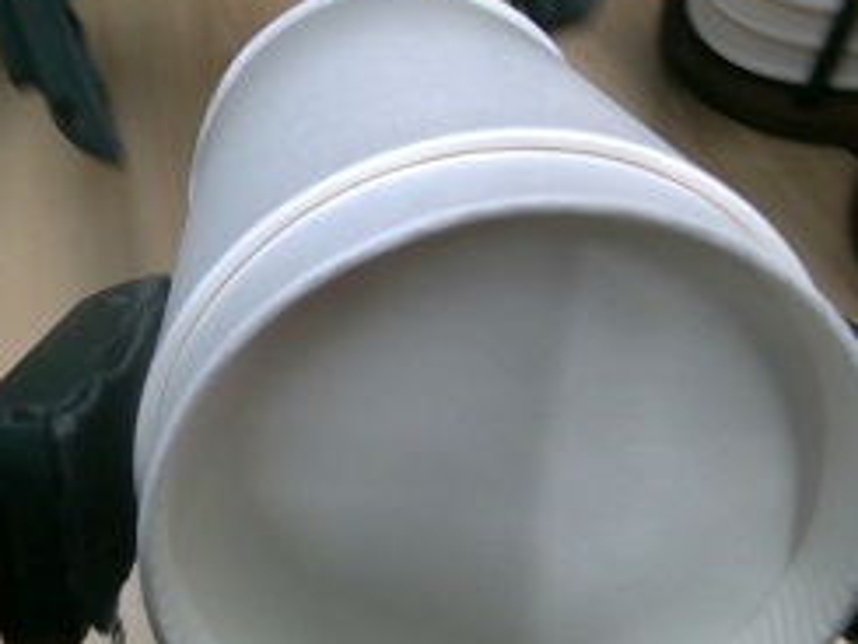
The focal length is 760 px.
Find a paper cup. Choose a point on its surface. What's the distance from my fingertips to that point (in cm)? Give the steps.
Where the fingertips would meet: at (436, 327), depth ~ 11.2 cm
Paper cup: at (516, 481), depth ~ 6.8 cm
Ahead = object depth - fingertip depth = 6.8 - 11.2 = -4.4 cm
Right of the fingertips ~ 0.4 cm
Down from the fingertips ~ 1.1 cm
Distance = sqrt(ahead**2 + right**2 + down**2) = sqrt((-4.4)**2 + 0.4**2 + 1.1**2) = 4.6 cm
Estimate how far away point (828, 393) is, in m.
0.07
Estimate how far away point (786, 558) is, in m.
0.07
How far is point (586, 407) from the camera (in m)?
0.07
